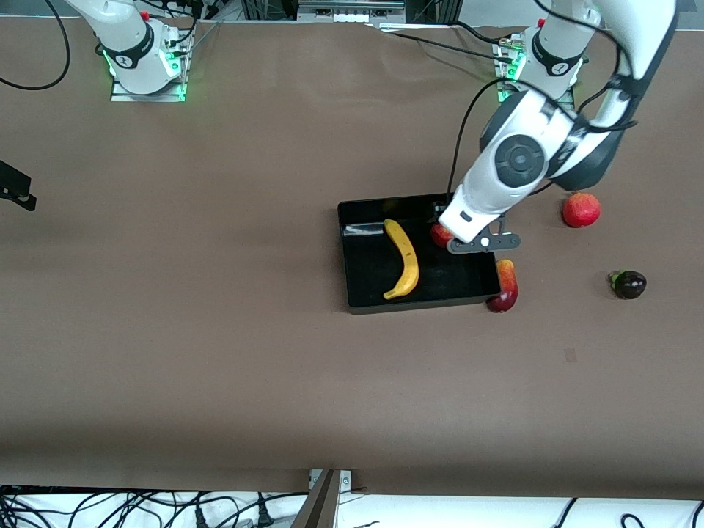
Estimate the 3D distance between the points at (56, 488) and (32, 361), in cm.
27.1
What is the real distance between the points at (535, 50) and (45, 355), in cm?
133.3
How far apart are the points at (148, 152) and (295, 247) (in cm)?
46.0
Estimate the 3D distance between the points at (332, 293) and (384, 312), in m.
0.126
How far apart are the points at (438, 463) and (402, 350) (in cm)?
23.8
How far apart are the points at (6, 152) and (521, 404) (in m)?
1.368
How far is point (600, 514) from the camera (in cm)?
95.2
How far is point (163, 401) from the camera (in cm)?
101.4
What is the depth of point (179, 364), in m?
1.039
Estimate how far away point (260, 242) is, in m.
1.135
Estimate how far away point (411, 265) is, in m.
1.074
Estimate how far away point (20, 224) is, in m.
1.144
